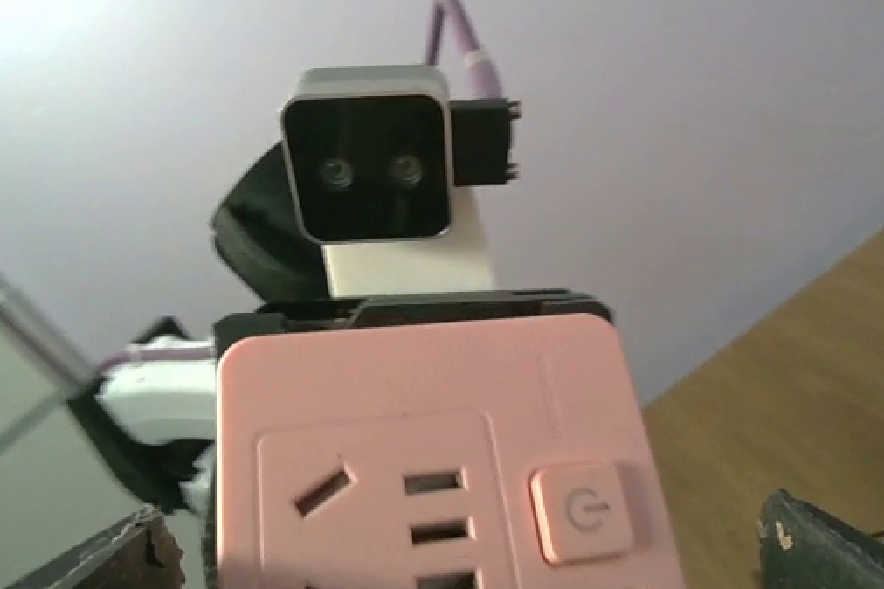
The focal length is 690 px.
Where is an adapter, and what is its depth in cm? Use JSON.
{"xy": [449, 546], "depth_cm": 8.6}
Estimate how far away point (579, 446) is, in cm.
9.6
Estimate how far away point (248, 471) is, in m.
0.087
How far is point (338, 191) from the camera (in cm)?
18.2
